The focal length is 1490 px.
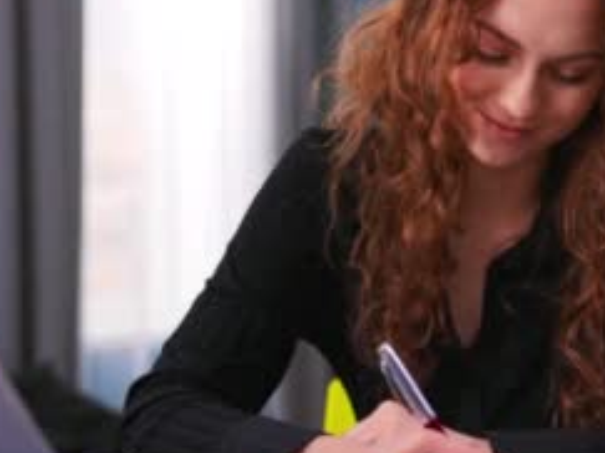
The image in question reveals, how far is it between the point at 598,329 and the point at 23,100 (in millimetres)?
2093

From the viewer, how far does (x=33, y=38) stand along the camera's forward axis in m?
3.26

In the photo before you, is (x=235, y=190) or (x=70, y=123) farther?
(x=235, y=190)

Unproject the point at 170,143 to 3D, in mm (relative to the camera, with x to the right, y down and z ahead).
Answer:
(-334, -212, 3785)

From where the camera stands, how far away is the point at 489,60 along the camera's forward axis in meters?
1.38

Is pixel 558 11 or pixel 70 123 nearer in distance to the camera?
pixel 558 11

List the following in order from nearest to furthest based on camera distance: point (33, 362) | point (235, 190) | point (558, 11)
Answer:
1. point (558, 11)
2. point (33, 362)
3. point (235, 190)

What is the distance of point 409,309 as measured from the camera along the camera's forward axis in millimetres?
1444

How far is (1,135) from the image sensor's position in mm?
3164

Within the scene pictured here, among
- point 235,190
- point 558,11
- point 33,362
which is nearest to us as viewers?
point 558,11

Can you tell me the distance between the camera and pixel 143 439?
1.21m

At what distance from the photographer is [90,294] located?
3599 millimetres

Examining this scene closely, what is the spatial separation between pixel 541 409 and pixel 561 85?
0.33 metres

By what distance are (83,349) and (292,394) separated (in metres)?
0.82

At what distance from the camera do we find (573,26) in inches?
53.3

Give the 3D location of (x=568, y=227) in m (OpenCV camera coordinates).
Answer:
(0.26, 0.00, 1.46)

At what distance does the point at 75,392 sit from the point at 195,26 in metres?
1.12

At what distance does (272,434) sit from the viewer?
1.11 meters

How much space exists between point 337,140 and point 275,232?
14 cm

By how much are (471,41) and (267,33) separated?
2.80 metres

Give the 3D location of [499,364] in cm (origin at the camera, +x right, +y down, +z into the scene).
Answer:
(20, 14, 148)

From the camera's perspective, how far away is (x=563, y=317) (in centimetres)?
146

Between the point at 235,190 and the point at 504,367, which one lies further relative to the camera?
the point at 235,190
